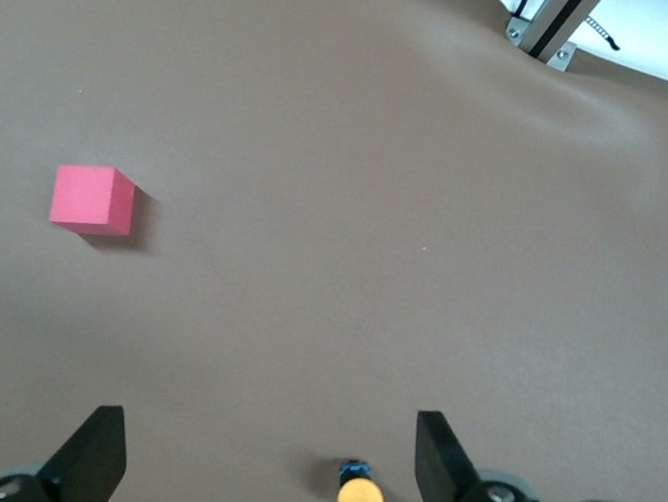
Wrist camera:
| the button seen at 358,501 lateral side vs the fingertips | right |
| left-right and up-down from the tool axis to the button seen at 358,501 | right: 5.8cm, down: 17.2cm |
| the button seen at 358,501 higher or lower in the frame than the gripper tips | lower |
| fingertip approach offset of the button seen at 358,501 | 23.9cm |
